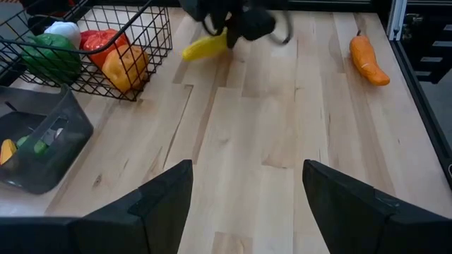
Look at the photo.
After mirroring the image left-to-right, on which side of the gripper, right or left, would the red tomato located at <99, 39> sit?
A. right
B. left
A
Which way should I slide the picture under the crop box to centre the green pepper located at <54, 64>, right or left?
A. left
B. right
B
